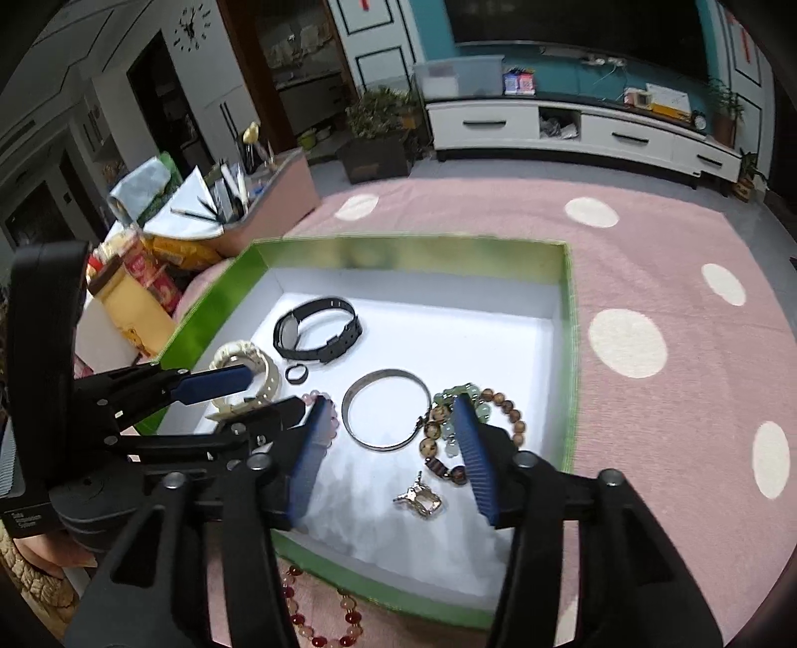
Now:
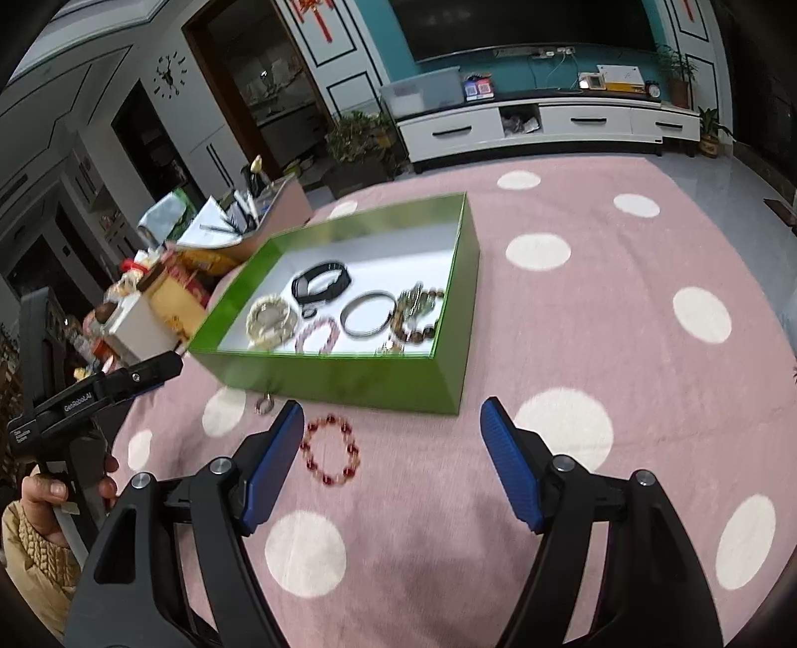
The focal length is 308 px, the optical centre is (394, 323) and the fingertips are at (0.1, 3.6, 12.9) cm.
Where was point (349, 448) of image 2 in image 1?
[349, 616]
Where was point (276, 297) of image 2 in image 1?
[250, 346]
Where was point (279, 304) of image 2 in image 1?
[254, 357]
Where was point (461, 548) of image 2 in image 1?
out of view
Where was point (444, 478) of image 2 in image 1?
out of view
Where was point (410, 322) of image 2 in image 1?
[452, 448]
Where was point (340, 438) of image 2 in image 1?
[336, 600]
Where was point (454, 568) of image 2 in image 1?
out of view
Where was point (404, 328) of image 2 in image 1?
[442, 456]
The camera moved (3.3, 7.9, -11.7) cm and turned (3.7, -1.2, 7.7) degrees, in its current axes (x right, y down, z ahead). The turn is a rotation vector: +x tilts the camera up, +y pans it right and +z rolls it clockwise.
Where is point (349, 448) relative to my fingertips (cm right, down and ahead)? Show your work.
Same point in image 1: (349, 616)
Lens distortion: too large to triangulate
Depth by eye ≈ 21.7 cm
Right of the camera ≈ -3.3 cm
Down from the camera ≈ 9.4 cm
From the fingertips = (right, down, depth) - fingertips = (-3.3, 9.4, 21.7) - (0.1, 3.6, 12.9) = (-3.4, 5.8, 8.8) cm
Is that point where the fingertips would close? no
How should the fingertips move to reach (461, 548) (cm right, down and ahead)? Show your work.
Same point in image 1: out of view, so can't triangulate
Depth by eye ≈ 14.5 cm
Right of the camera ≈ 4.0 cm
Down from the camera ≈ 13.4 cm
From the fingertips = (right, down, depth) - fingertips = (4.0, 13.4, 14.5) - (0.1, 3.6, 12.9) = (3.9, 9.8, 1.6) cm
Is that point where the fingertips would close? no
